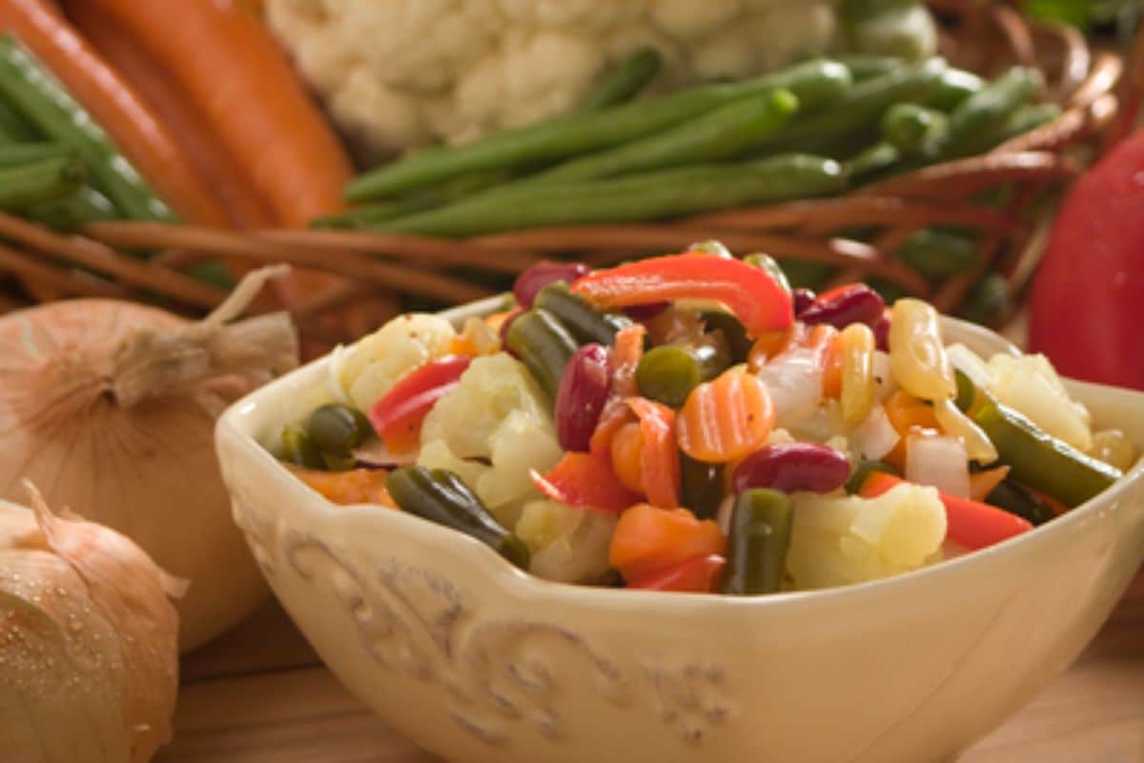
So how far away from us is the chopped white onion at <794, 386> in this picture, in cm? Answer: About 32.8 centimeters.
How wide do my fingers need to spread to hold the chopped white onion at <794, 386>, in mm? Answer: About 12 millimeters.
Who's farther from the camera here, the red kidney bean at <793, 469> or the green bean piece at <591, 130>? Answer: The green bean piece.
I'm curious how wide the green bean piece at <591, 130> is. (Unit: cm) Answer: About 0.8 centimeters.
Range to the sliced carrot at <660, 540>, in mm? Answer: About 305 millimeters.
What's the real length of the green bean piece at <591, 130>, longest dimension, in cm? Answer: About 11.5 centimeters.
